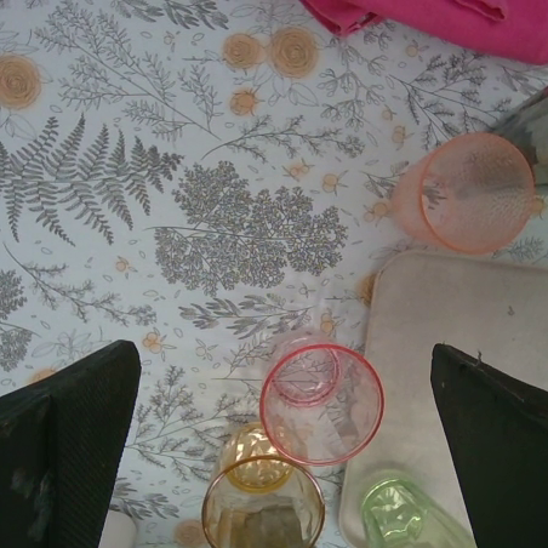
<question>How far left or right of the fingertips is the pink cloth seen at <532, 30>?
(A) right 8 inches
(B) left 8 inches</question>
<answer>A</answer>
<question>By how much should the gripper move forward to bring its tips level with the pink cloth seen at <532, 30>?
(A) 12 inches
(B) 30 inches
(C) 19 inches
(D) 8 inches</question>
<answer>A</answer>
